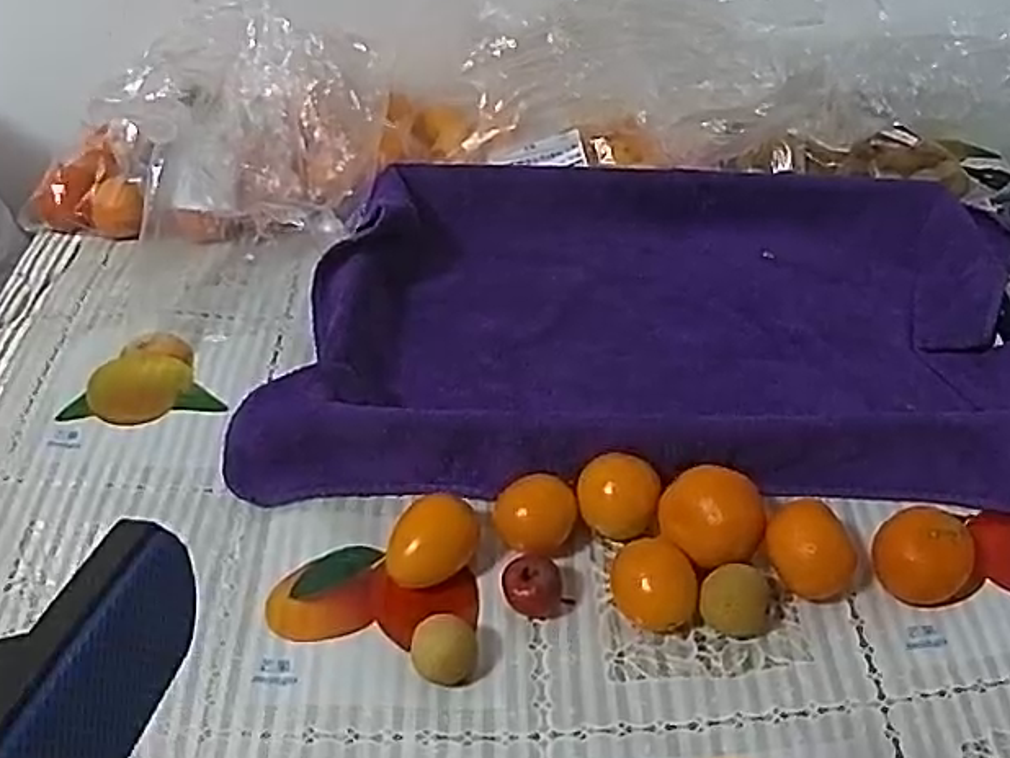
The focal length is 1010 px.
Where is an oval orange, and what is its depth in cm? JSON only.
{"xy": [716, 513], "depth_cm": 36.8}
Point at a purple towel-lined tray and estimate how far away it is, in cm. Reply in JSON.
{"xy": [509, 322], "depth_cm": 50.5}
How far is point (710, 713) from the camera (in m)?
0.325
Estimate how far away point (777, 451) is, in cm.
40.7
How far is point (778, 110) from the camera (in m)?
0.596
